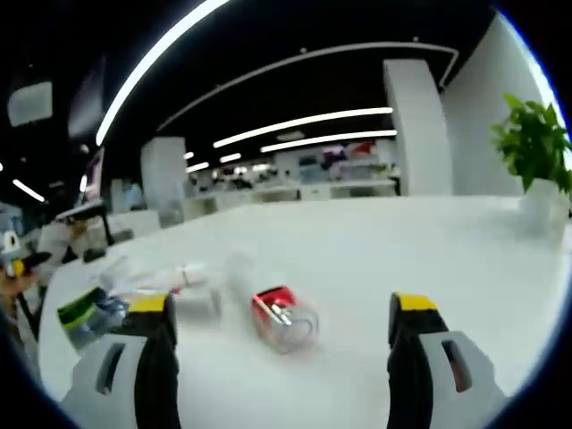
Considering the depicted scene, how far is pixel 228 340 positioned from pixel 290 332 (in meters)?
0.066

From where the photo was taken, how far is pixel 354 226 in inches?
18.63

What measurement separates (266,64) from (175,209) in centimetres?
318.3

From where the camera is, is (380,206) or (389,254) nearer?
(389,254)

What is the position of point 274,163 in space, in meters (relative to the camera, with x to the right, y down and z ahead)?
(-0.243, -1.410, 5.243)

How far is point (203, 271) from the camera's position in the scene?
0.257 meters

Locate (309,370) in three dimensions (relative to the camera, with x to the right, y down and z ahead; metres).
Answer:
(0.020, 0.121, 0.106)

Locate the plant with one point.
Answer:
[536,143]

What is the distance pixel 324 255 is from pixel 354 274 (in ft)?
0.286

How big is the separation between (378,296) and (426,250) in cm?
16.3

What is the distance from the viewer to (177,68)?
1.946 meters

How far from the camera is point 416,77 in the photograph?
65.07 inches

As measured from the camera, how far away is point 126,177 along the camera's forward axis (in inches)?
146.44

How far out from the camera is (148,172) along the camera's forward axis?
3832 mm

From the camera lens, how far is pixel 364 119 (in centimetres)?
413.3

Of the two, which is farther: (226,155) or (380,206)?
(226,155)

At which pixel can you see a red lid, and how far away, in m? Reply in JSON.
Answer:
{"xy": [282, 296], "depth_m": 0.156}

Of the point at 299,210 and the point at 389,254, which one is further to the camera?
the point at 299,210

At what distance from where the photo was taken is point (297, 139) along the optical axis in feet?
16.407

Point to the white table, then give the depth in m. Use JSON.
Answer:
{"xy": [375, 241], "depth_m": 0.346}
